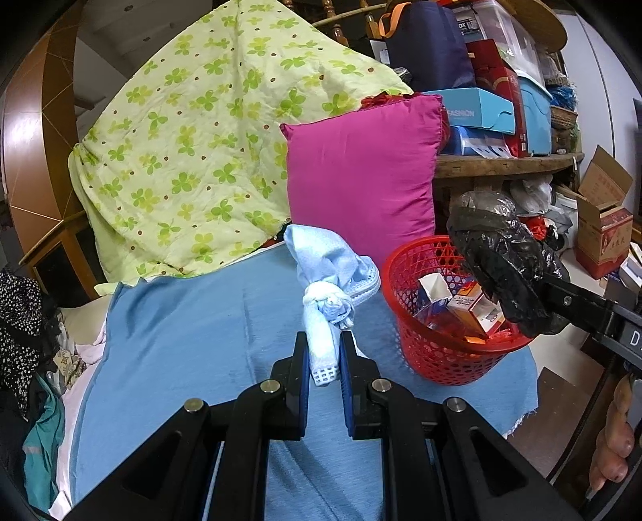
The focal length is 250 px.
Q1. How far away does the basket at pixel (437, 353) sit from the point where this was shot? Use centimetres. Return JSON.
A1. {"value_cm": 24.8}

Q2. Camera-to-black bag at pixel (502, 257) range? Use centimetres. Return JSON.
A2. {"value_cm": 10.3}

Q3. At what distance from the camera does the green-flowered quilt at pixel (201, 152) appear? Use centimetres. Return JSON.
A3. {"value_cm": 87.3}

Q4. So which is further, the blue bed sheet at pixel (193, 333) or the spot at pixel (370, 473)? Return JSON.
A4. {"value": "blue bed sheet at pixel (193, 333)"}

Q5. what is distance of the magenta pillow at pixel (361, 176) to the camera
Use centimetres. Return JSON.
A5. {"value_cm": 40.1}

Q6. dist the blue bed sheet at pixel (193, 333) to the magenta pillow at pixel (361, 176)? Use centimetres. Return JSON.
A6. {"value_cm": 49.0}

